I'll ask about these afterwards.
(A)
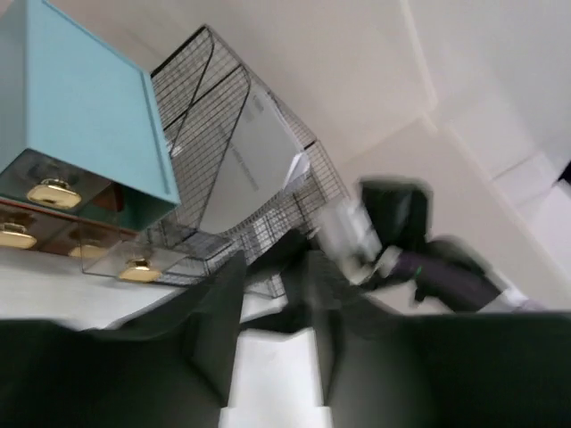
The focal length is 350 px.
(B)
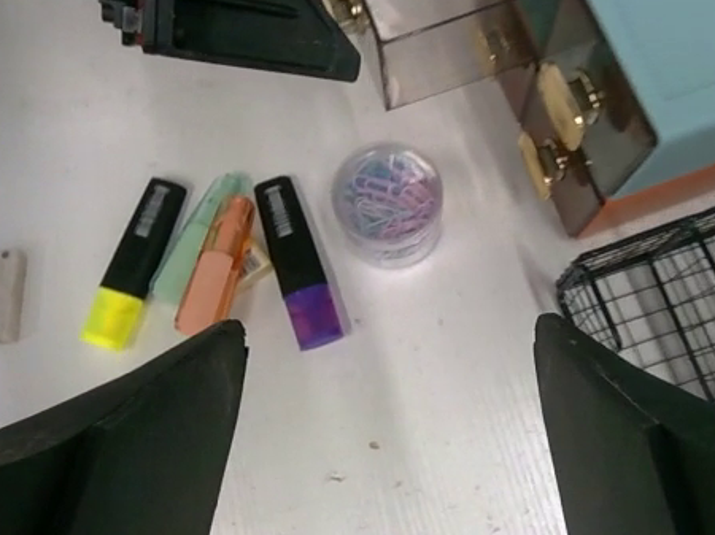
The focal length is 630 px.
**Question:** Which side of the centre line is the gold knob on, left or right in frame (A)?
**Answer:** Left.

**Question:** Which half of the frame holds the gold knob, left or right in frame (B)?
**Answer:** Right.

